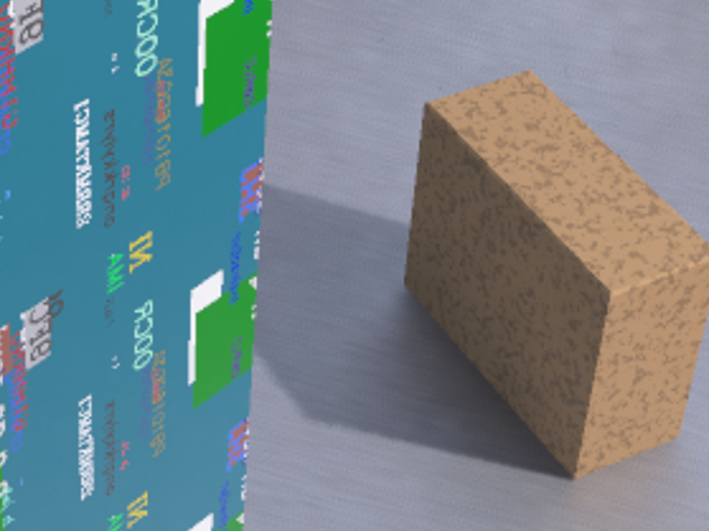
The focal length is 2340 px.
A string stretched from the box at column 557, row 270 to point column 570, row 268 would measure 0.006m.
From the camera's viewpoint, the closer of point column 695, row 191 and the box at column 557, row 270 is the box at column 557, row 270.
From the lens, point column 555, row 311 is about 0.595m away.
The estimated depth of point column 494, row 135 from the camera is 0.613m.
